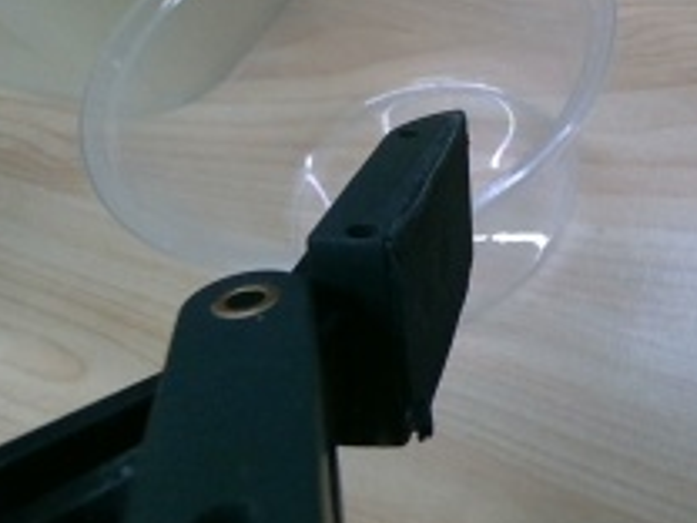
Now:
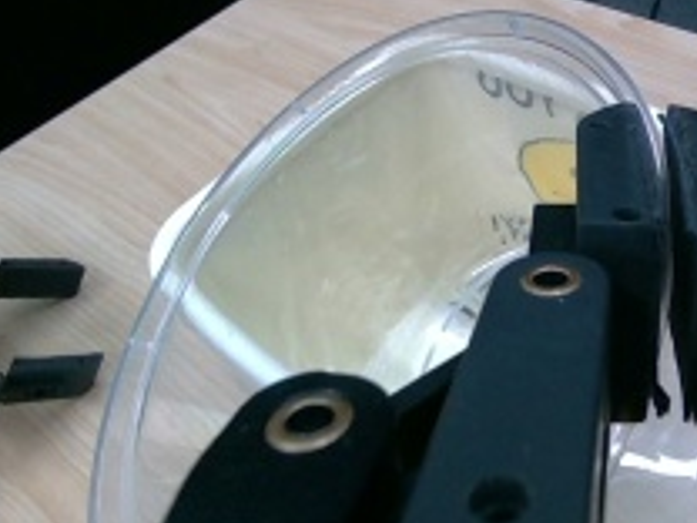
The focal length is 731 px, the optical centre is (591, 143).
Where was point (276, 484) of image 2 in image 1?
on the gripper
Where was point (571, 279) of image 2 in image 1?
on the gripper
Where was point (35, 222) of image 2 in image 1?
out of view
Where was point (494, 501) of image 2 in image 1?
on the gripper
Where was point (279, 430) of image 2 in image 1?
on the gripper
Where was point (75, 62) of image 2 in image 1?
out of view
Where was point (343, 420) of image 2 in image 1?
on the gripper
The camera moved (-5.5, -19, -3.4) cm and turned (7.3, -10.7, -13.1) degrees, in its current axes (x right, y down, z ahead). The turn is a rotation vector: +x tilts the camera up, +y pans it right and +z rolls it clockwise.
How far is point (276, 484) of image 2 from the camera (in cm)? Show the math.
Same point in image 1: it moves with the camera, so can't triangulate
Depth by eye ≈ 5.1 cm
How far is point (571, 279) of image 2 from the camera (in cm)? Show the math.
Same point in image 1: it moves with the camera, so can't triangulate
Depth by eye ≈ 7.3 cm
